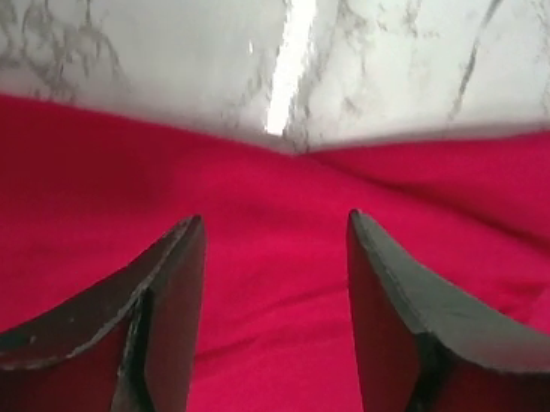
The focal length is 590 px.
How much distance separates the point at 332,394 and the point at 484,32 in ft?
0.571

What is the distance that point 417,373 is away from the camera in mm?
78

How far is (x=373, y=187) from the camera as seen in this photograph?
211 millimetres

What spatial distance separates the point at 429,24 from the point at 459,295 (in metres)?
0.125

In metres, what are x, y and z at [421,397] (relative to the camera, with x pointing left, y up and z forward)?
(-0.019, -0.024, 0.077)

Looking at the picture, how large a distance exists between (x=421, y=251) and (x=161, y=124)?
5.14 inches

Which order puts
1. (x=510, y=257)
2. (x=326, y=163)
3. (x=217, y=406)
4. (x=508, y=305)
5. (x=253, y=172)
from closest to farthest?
(x=253, y=172), (x=326, y=163), (x=217, y=406), (x=510, y=257), (x=508, y=305)

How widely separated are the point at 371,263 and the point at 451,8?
0.119 meters

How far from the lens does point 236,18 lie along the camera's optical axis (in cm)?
15.8

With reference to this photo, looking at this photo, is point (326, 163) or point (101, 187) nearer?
point (101, 187)

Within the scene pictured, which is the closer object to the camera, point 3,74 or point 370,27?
point 3,74

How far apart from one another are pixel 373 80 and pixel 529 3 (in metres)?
0.073

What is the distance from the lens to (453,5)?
19.4 centimetres

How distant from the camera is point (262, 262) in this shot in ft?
0.671

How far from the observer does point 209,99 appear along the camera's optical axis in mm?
167

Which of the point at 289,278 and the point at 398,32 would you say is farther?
the point at 289,278

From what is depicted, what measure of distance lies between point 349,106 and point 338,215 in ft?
0.127

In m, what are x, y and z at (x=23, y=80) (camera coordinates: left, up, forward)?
(0.060, 0.030, 0.139)

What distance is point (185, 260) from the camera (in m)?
0.122

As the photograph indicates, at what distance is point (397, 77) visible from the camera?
19.9 centimetres

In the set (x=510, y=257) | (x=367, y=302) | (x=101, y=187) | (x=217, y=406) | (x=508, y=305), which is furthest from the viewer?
(x=508, y=305)

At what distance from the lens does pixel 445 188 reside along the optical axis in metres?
0.232

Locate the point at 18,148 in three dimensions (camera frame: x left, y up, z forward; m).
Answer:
(0.063, 0.014, 0.143)
